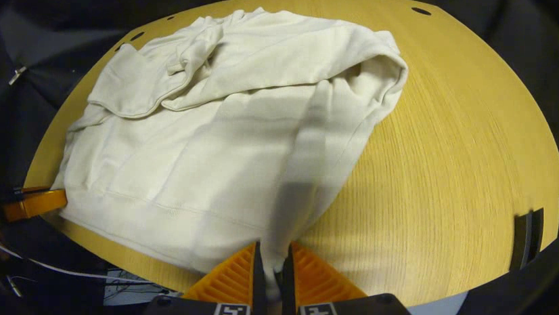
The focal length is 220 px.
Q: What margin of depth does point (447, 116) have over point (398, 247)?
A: 5.1 cm
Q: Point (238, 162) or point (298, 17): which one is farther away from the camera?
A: Point (298, 17)
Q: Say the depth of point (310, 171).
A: 17.1 cm
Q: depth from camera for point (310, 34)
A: 21.7 cm
